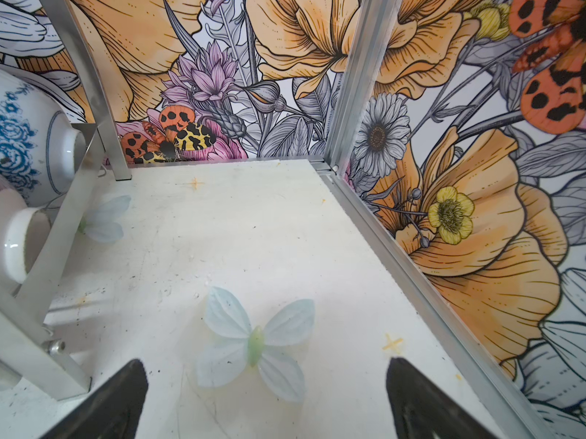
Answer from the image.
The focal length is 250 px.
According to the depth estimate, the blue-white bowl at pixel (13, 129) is 17.4 cm from the camera.
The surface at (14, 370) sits 11.4 cm from the camera.
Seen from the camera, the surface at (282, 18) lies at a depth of 35.8 cm.
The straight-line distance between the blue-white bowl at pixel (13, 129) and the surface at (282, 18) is 33.6 cm.
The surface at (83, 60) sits 23.6 cm from the camera.
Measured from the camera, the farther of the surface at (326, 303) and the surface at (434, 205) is the surface at (434, 205).
